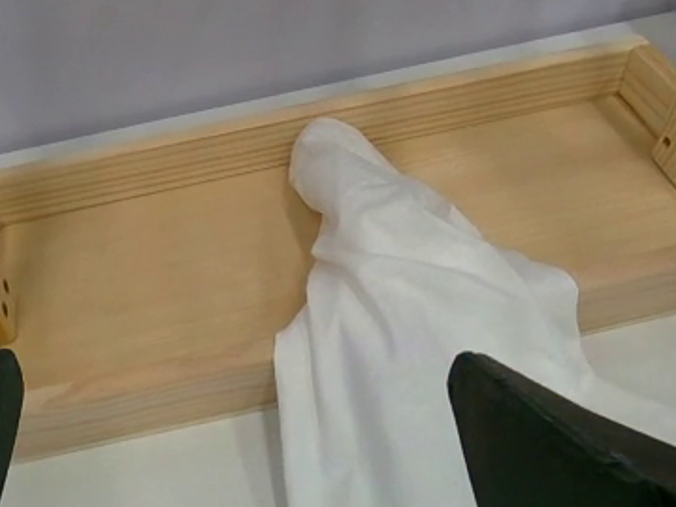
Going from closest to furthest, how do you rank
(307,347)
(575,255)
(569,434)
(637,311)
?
1. (569,434)
2. (307,347)
3. (637,311)
4. (575,255)

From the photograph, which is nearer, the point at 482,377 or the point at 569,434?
the point at 569,434

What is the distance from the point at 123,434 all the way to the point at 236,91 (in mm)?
362

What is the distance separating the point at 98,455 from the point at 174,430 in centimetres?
4.9

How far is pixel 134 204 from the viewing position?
0.590 metres

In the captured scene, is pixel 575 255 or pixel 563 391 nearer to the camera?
pixel 563 391

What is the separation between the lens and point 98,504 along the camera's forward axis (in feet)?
1.379

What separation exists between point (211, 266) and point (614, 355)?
0.280 m

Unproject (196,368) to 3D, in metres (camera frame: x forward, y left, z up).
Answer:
(0.423, 0.083, -0.068)

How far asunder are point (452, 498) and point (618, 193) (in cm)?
30.4

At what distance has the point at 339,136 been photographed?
56.4cm

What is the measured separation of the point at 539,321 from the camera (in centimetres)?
44.7

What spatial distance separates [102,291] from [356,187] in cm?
20.4

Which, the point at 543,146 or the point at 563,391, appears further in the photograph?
the point at 543,146

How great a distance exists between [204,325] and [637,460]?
431 millimetres

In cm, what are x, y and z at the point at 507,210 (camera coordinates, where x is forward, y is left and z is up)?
(57.4, -12.6, 3.2)

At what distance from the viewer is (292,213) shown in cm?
57.8

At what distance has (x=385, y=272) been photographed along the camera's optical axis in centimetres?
43.1

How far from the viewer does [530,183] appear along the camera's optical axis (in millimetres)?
593

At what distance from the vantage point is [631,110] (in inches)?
25.37

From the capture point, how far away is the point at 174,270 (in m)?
0.541

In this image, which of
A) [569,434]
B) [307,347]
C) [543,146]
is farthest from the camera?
[543,146]

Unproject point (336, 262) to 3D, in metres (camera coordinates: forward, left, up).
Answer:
(0.449, 0.002, -0.006)
